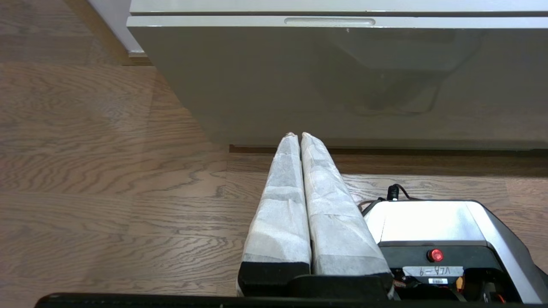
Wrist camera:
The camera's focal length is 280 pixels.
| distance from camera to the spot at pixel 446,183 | 0.902 m |
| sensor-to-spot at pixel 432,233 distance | 0.614 m |
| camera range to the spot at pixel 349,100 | 0.562 m |
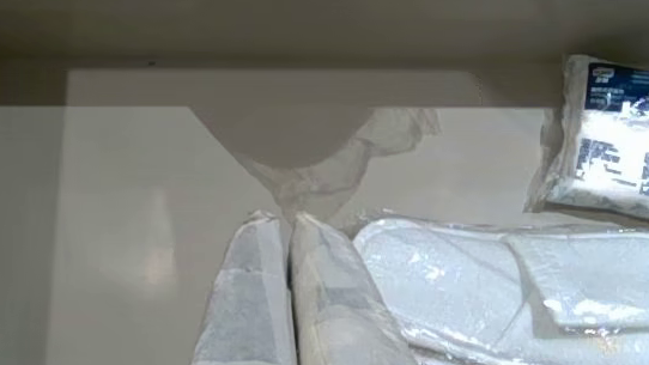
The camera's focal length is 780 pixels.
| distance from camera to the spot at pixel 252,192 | 0.554 m |
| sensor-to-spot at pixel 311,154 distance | 0.572 m |
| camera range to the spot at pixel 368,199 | 0.562 m |
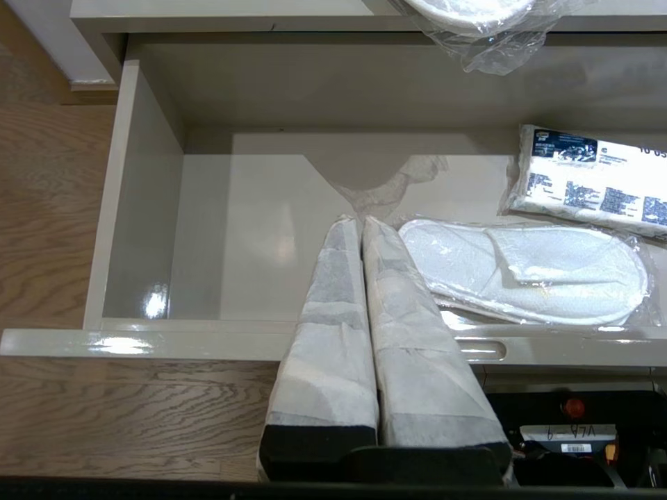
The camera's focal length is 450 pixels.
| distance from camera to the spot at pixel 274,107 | 0.533 m |
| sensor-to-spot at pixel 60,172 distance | 0.998 m |
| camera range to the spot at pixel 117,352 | 0.333 m |
